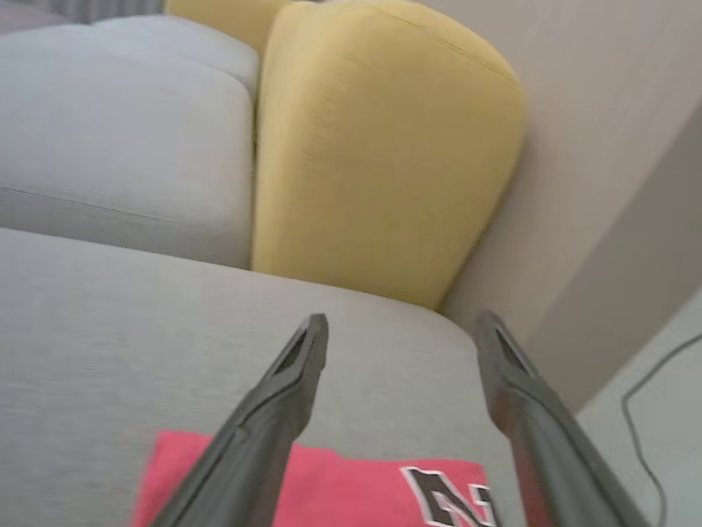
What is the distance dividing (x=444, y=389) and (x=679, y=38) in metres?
0.445

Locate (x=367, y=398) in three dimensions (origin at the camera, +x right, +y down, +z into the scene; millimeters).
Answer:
(13, 110, 295)

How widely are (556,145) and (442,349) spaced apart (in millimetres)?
340

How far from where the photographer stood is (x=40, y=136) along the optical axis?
552mm

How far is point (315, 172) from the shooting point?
0.481 meters

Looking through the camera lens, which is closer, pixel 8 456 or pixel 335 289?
pixel 8 456

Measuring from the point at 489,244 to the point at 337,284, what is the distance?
25.5 centimetres

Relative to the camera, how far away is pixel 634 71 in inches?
16.15

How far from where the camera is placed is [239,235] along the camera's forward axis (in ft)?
1.864

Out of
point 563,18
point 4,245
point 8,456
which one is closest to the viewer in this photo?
point 8,456

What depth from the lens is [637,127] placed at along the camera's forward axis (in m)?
0.394

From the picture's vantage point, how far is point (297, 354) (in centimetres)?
9.3

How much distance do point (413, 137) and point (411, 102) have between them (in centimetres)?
3.8

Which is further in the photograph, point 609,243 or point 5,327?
point 609,243

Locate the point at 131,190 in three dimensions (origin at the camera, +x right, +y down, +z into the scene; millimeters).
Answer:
(-288, -94, 529)

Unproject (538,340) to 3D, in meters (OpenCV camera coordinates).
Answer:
(0.255, 0.105, 0.475)

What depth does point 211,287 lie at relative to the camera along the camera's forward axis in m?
0.364

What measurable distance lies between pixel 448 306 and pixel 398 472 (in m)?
0.445

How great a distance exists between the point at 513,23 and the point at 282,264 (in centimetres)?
60.7

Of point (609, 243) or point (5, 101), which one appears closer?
point (609, 243)

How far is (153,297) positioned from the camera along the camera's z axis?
0.324 metres

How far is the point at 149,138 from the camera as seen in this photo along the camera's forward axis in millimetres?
656

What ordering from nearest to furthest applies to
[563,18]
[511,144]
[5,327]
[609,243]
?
[5,327] → [609,243] → [511,144] → [563,18]
